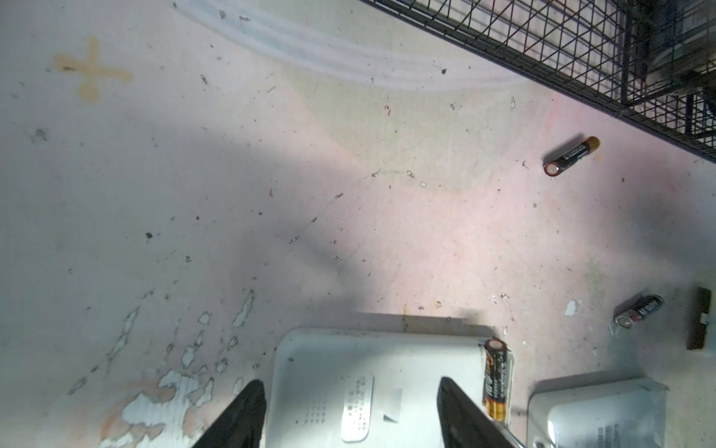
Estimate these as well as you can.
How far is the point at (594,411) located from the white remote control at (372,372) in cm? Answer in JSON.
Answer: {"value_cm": 15.8}
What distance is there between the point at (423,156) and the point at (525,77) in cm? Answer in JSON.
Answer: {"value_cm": 9.6}
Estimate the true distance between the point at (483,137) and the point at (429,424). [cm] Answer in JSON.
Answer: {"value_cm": 15.4}
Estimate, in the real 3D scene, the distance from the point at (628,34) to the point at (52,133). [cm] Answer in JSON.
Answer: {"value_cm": 35.3}
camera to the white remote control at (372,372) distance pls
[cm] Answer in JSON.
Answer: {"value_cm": 11.8}
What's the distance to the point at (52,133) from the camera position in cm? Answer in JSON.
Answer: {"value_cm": 9.6}
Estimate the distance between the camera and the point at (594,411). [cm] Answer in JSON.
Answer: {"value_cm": 15.9}
